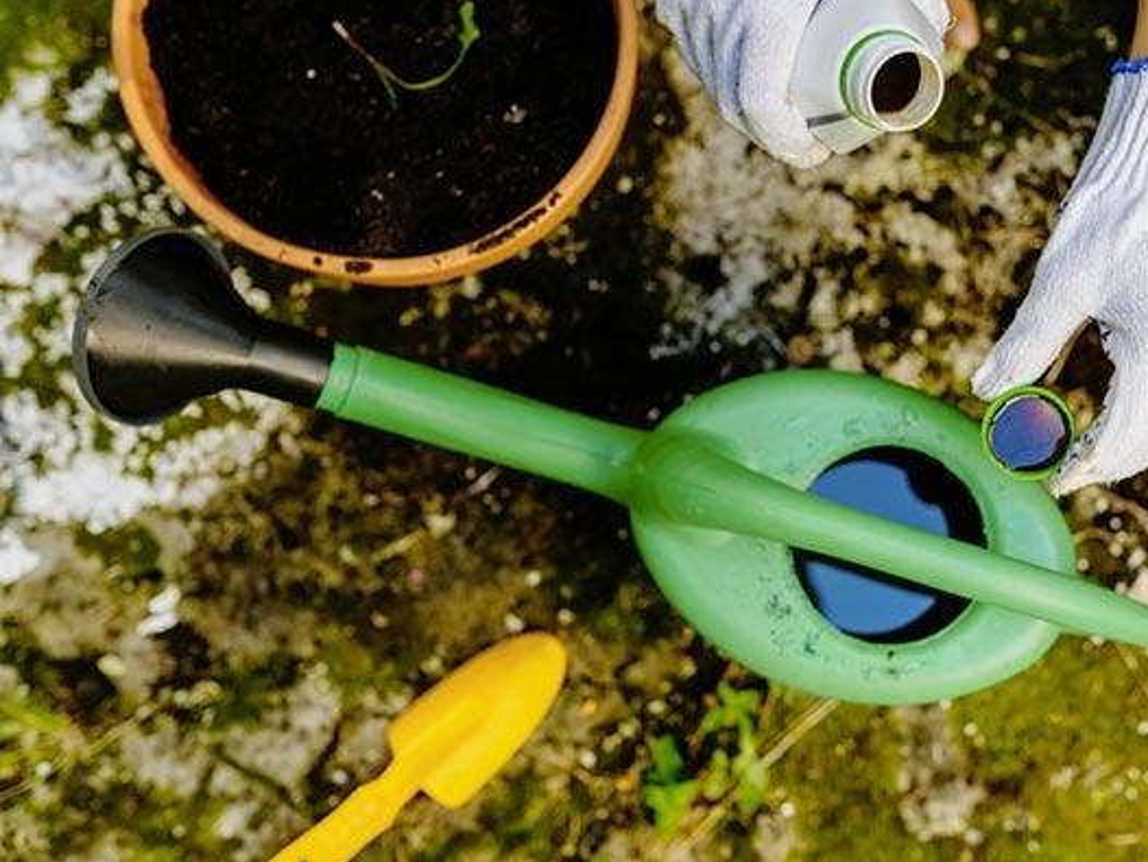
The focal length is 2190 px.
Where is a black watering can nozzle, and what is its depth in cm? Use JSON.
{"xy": [182, 334], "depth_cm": 98.7}
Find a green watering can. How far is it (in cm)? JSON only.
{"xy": [684, 483], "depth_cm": 95.0}
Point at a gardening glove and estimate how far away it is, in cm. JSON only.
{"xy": [1131, 278], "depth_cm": 94.9}
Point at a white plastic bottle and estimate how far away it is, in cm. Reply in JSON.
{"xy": [867, 64], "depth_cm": 84.2}
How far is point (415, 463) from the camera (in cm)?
113.7
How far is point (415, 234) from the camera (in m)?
1.065
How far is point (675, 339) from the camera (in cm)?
115.5
